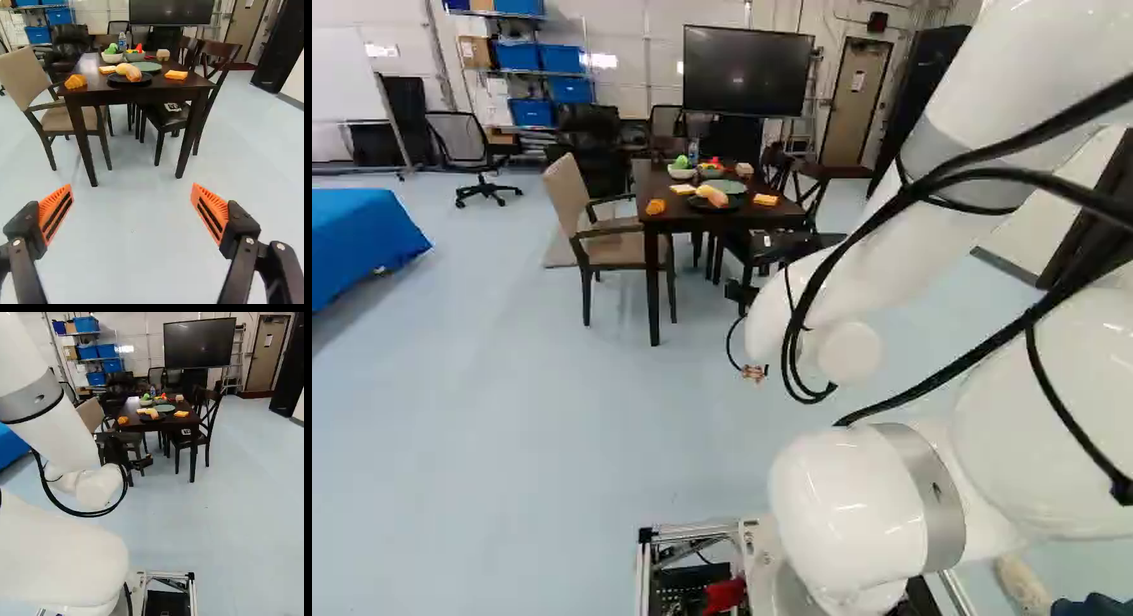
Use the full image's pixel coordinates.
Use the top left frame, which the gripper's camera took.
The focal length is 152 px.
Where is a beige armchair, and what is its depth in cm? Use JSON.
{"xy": [22, 72], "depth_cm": 92.5}
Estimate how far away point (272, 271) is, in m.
0.101
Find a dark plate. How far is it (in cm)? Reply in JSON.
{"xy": [142, 82], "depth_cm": 77.5}
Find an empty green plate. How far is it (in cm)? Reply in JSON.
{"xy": [146, 66], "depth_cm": 104.4}
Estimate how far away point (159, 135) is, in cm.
116.0
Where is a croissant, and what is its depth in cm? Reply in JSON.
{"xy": [75, 82], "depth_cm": 72.0}
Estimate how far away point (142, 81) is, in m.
0.768
